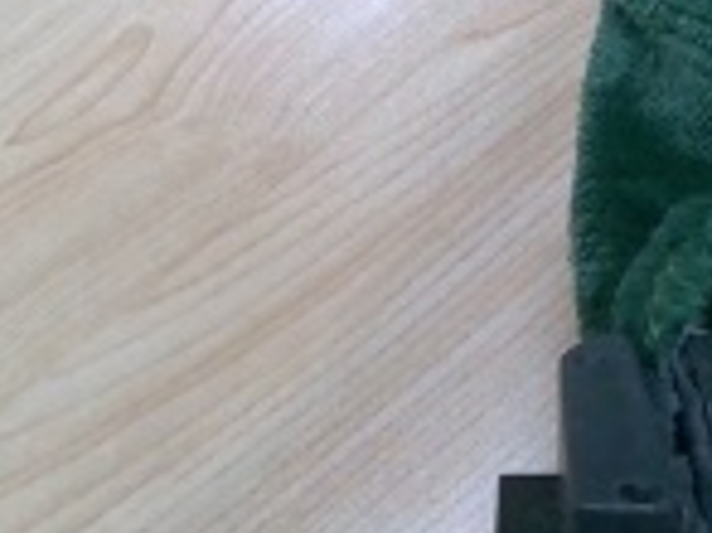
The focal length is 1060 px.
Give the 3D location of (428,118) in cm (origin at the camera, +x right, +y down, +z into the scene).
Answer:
(1.5, -2.8, 20.7)

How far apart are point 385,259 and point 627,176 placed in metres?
0.081

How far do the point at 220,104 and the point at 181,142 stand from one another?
0.037 feet

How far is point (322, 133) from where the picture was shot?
20.9cm

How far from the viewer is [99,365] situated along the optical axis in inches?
7.52

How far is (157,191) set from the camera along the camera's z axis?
0.685 ft

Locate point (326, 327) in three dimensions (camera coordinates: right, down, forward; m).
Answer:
(-0.004, 0.011, 0.187)

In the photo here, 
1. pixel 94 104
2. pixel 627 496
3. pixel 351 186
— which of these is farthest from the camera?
pixel 94 104

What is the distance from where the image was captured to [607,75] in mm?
109

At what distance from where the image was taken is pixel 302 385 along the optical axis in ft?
0.596

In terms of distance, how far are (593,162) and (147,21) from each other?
140mm

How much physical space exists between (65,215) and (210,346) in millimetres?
42

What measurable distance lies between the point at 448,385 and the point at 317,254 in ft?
0.118

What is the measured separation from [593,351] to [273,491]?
8.3 centimetres

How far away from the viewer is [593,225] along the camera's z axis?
12.0cm

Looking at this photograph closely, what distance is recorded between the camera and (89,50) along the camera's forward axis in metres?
0.231

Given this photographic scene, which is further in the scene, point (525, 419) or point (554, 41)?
point (554, 41)

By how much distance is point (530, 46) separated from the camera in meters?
0.212

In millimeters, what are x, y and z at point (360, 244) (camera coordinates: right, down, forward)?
(2, -4, 195)

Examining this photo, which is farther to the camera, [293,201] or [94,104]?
[94,104]

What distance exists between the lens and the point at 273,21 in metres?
0.227

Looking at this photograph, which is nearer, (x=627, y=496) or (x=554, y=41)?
(x=627, y=496)

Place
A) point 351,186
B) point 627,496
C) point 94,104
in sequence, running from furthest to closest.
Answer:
point 94,104 > point 351,186 > point 627,496
